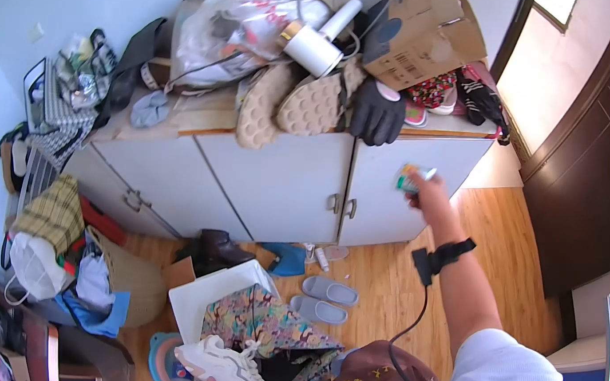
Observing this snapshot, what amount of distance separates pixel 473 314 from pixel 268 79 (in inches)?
22.14

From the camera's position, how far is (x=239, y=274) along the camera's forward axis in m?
0.952

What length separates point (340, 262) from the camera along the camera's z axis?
1.286 m

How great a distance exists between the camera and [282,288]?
4.071 ft

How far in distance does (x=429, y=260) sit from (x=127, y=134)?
755 mm

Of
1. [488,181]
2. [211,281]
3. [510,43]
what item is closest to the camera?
[510,43]

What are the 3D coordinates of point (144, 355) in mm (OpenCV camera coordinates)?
(-852, 883, 1057)

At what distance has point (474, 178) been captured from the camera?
56.54 inches

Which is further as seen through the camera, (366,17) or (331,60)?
(366,17)

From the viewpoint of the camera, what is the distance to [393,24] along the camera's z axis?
0.490 m

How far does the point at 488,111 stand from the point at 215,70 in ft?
2.202

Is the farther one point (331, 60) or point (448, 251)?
point (331, 60)

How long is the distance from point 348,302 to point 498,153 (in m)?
1.387

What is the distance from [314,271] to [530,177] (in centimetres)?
145.0

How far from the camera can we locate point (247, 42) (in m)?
0.497

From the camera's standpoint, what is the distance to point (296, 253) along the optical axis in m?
1.263

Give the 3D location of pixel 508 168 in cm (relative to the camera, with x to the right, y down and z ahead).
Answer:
(133.6, -12.3, 143.0)

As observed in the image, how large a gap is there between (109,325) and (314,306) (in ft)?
2.880

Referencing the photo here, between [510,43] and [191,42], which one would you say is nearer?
[191,42]

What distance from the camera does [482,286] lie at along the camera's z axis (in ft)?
1.075

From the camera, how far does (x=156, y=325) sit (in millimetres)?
1106

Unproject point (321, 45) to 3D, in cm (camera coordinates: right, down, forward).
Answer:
(3.3, -30.4, 51.4)

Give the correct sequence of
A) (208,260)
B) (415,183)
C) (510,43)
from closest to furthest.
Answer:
1. (415,183)
2. (510,43)
3. (208,260)
